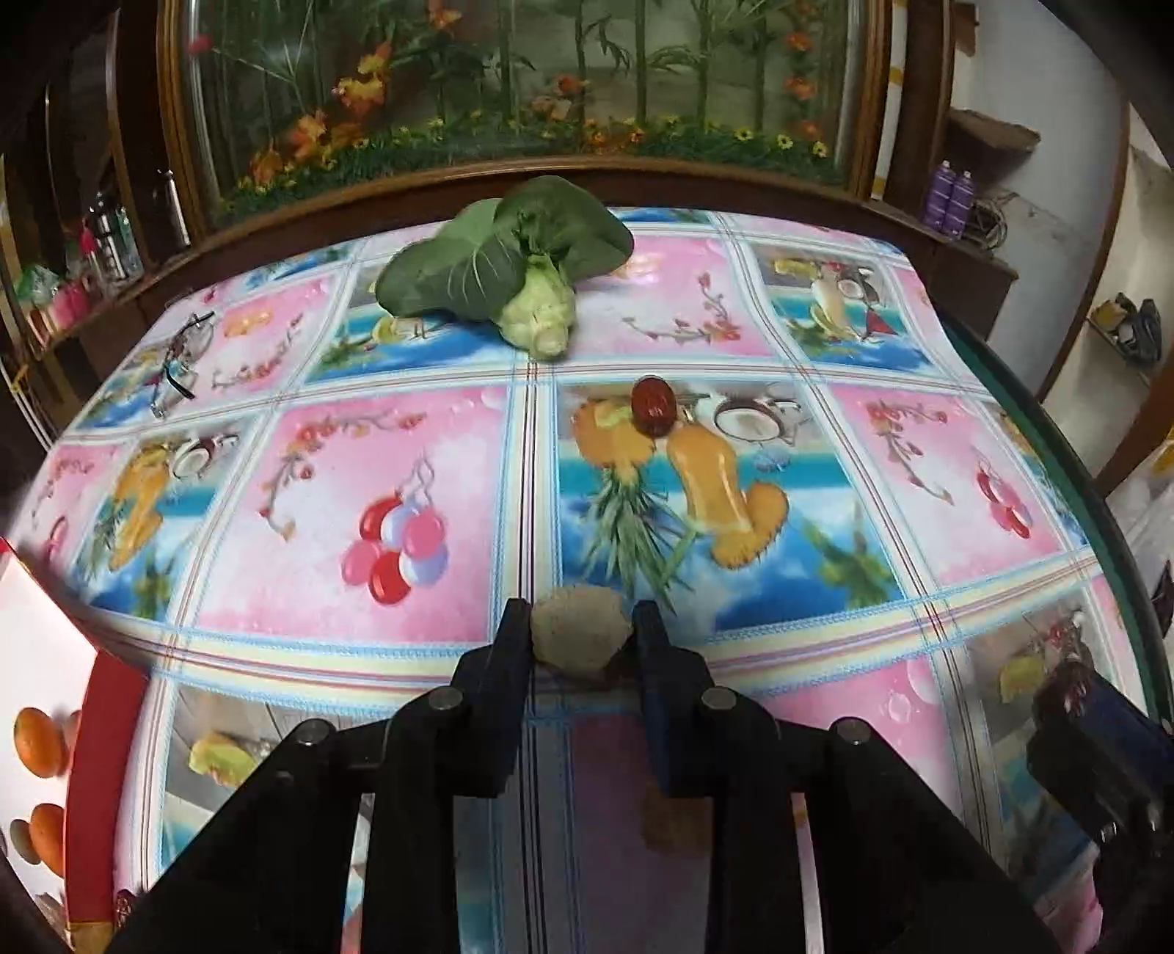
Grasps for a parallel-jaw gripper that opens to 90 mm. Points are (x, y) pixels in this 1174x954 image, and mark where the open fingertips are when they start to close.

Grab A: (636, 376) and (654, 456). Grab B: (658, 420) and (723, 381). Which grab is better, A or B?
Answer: A

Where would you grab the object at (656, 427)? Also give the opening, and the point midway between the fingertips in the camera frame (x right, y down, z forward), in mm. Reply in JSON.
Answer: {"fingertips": [[602, 407], [702, 421]], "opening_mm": 41, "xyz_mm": [29, -34, 181]}

